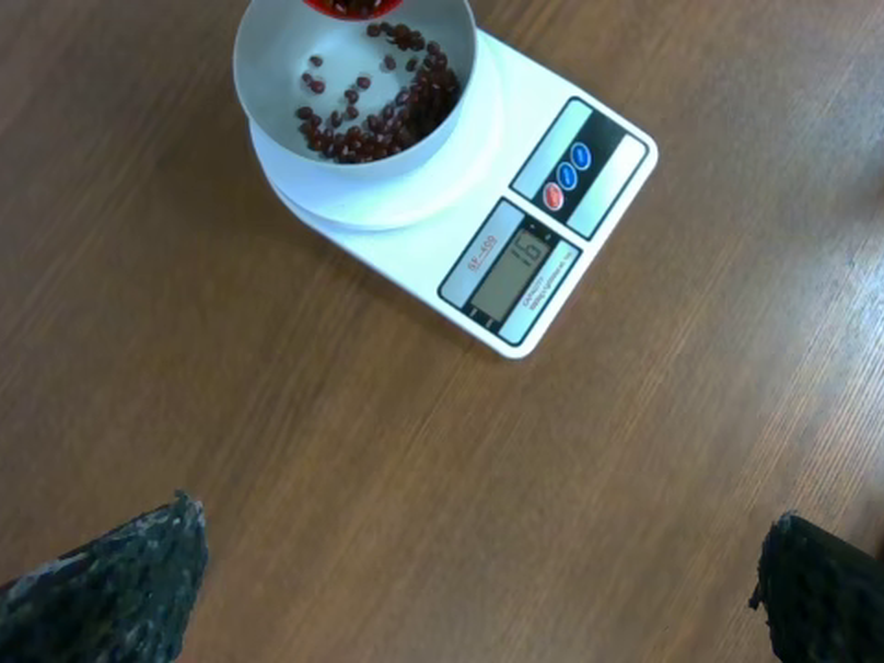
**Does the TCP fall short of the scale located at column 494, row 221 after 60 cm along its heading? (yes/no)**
no

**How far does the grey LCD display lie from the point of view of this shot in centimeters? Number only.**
33.6

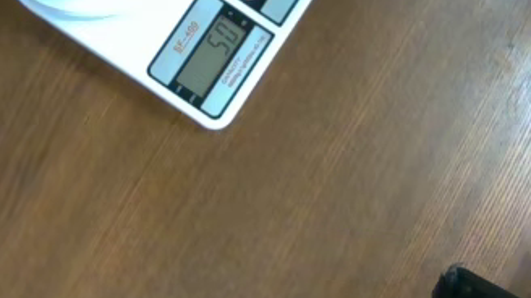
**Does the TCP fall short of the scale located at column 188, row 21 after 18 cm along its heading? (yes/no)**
yes

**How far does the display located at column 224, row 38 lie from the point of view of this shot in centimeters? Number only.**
33.8

